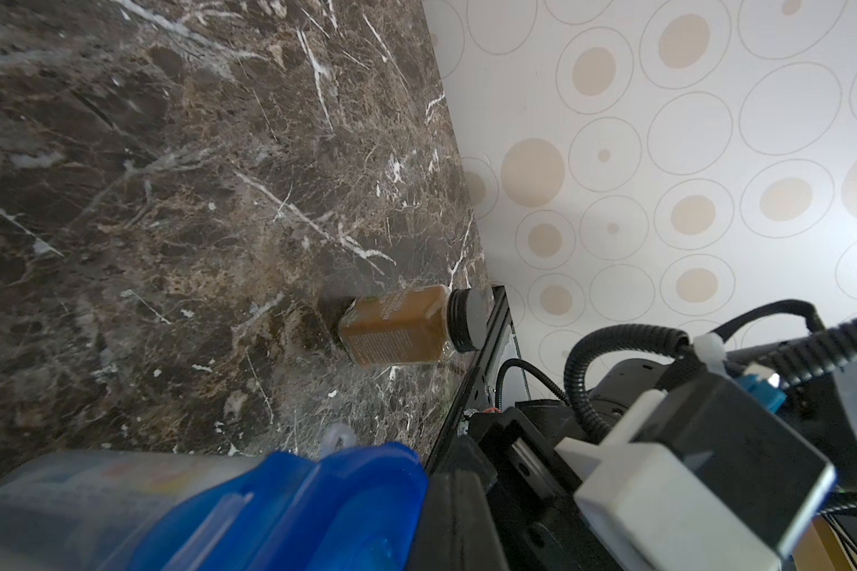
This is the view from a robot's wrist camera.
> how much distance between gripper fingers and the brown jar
~17 cm.
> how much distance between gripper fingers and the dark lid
~16 cm.
